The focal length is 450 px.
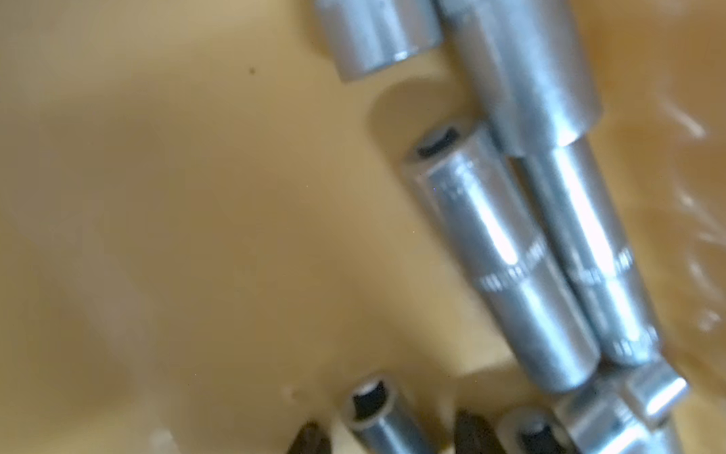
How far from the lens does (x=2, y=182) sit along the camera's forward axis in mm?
78

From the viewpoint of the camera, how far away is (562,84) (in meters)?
0.064

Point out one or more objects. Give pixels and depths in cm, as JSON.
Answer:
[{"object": "thin silver metal socket", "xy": [394, 451], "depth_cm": 9.0}, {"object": "sockets", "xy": [502, 264], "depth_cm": 7.6}]

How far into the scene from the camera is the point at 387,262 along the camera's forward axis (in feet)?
0.282

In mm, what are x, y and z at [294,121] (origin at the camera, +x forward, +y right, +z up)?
(75, -11, 17)

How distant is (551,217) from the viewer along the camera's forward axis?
0.252 feet

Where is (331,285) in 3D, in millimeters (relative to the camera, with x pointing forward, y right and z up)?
(88, -5, -10)

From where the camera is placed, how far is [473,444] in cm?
8.6

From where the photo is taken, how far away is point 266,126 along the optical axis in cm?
7.6

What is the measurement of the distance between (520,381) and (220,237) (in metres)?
0.065

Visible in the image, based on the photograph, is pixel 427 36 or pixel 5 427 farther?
pixel 5 427

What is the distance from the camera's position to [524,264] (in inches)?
3.00

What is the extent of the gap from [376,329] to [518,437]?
0.035m

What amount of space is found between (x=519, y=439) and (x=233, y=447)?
0.190 ft

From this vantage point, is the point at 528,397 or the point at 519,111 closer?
the point at 519,111

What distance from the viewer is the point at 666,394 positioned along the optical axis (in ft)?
0.276

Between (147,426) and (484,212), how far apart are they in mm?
77
